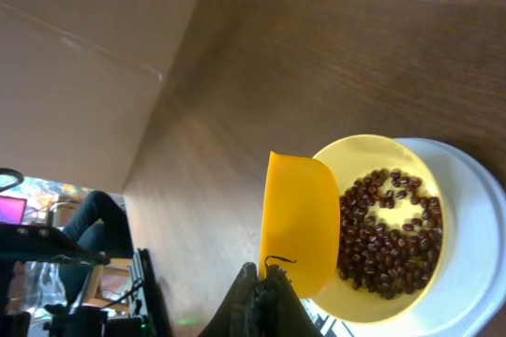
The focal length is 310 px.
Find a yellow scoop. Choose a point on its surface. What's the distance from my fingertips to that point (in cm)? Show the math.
Where the fingertips would meet: at (264, 279), depth ≈ 9.5 cm
Yellow scoop: at (300, 221), depth ≈ 11.7 cm
Ahead = object depth − fingertip depth = 11.7 − 9.5 = 2.2 cm
Right of the fingertips ≈ 1.4 cm
Down from the fingertips ≈ -1.4 cm
Distance = √(ahead² + right² + down²) = √(2.2² + 1.4² + (-1.4)²) = 3.0 cm
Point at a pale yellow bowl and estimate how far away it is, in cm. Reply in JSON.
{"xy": [360, 153], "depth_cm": 22.5}
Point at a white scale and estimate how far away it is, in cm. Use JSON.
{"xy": [467, 296], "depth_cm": 18.1}
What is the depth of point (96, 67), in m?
0.805
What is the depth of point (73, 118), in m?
0.844
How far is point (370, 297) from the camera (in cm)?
21.2
